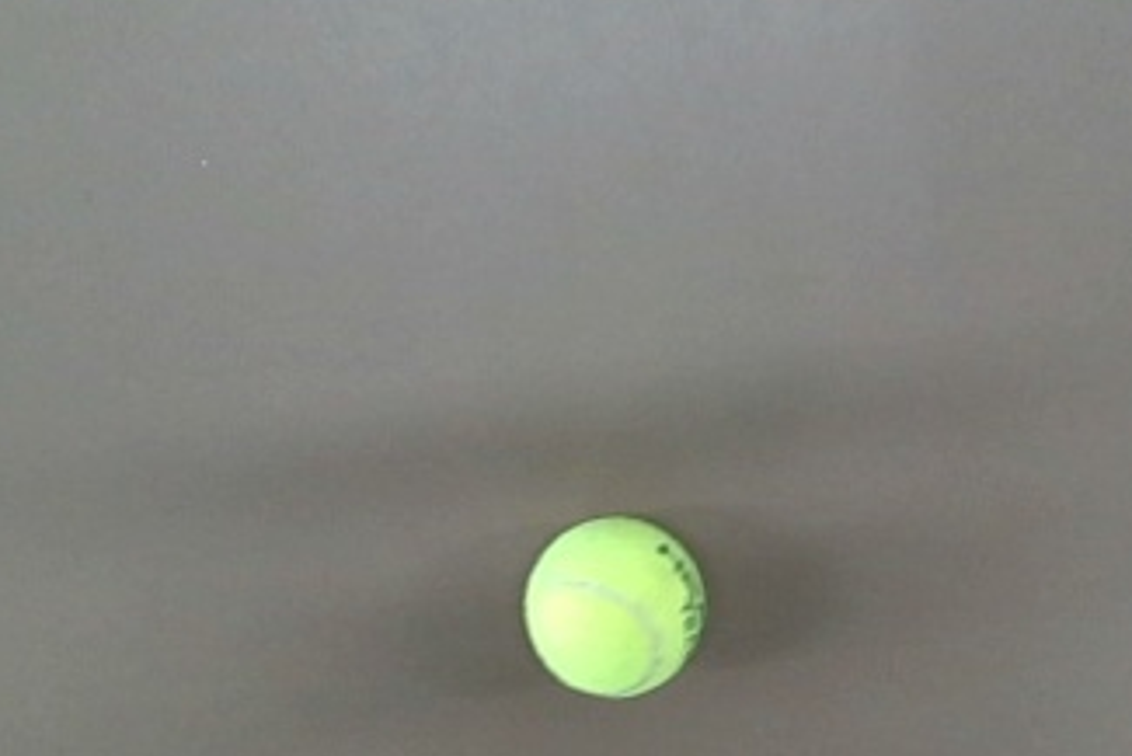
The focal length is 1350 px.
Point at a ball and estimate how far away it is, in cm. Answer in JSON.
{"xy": [618, 611], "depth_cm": 48.7}
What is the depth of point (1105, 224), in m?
0.509
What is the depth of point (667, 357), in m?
0.521
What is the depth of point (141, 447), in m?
0.531
